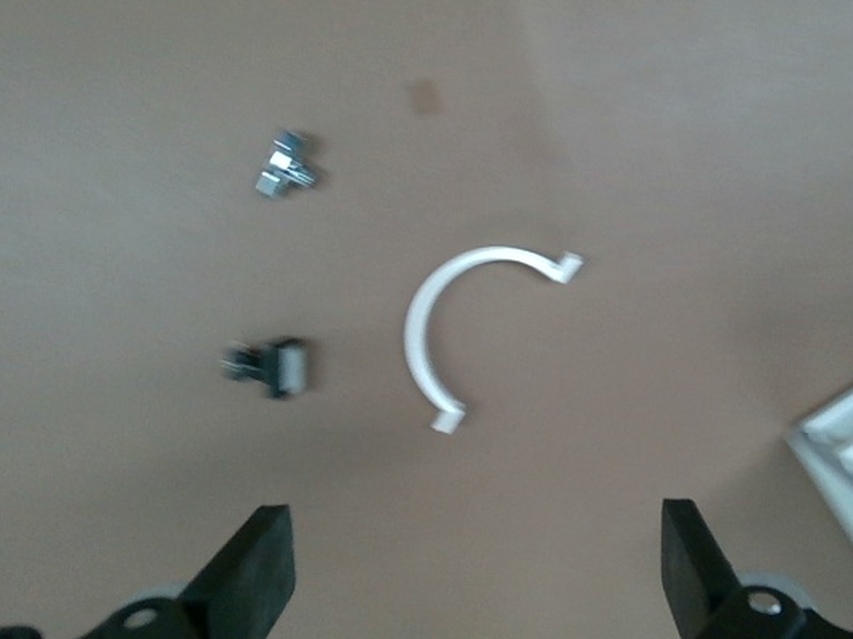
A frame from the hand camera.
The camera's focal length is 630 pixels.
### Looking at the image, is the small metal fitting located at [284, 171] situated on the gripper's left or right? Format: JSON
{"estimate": "left"}

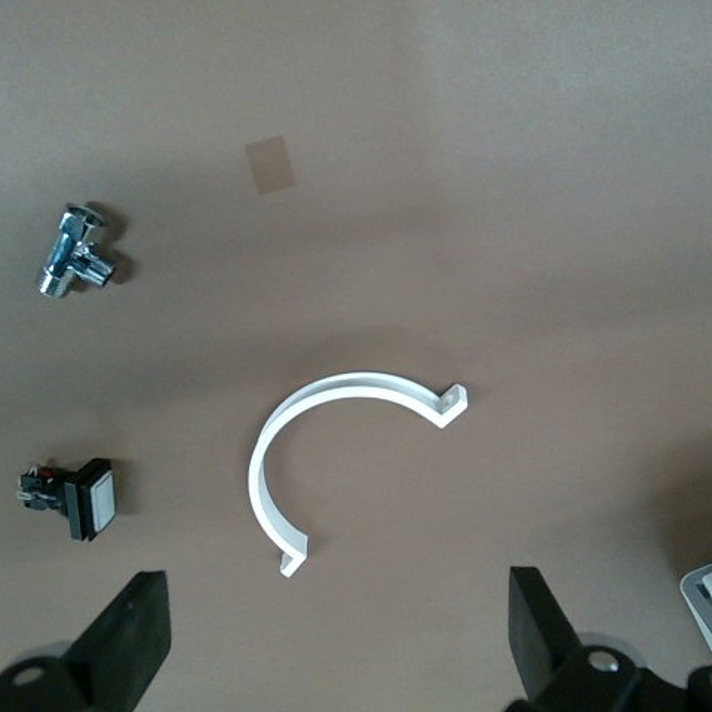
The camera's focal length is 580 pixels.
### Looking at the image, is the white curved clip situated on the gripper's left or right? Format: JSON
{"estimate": "right"}

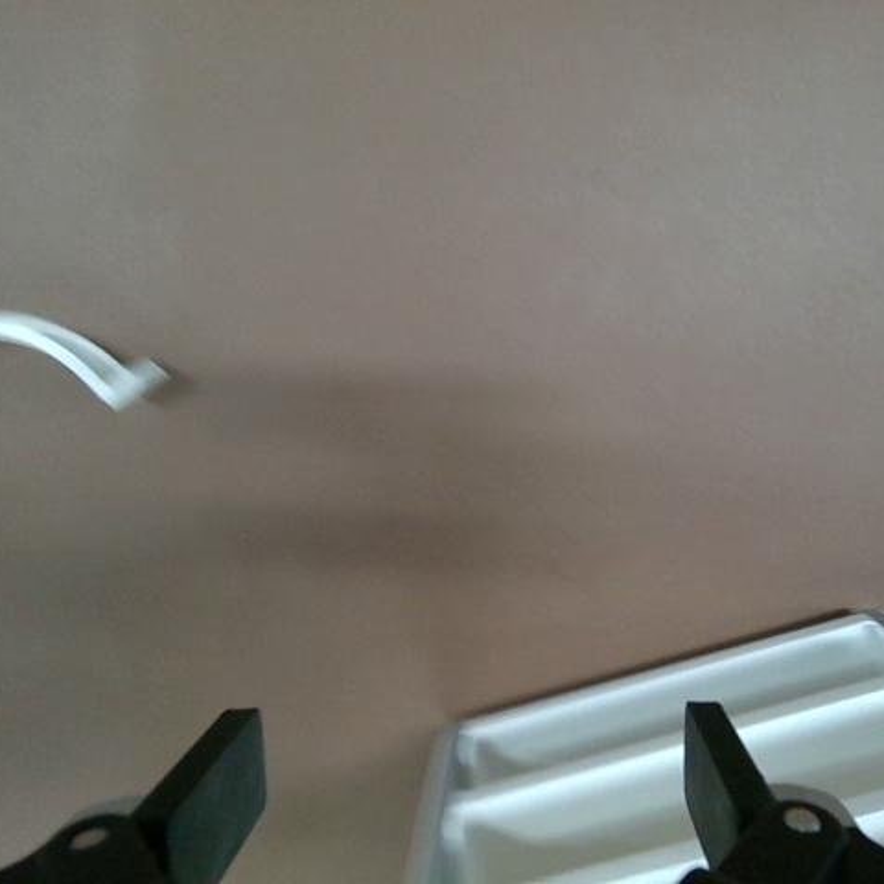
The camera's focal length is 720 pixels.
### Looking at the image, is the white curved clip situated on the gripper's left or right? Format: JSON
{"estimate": "left"}

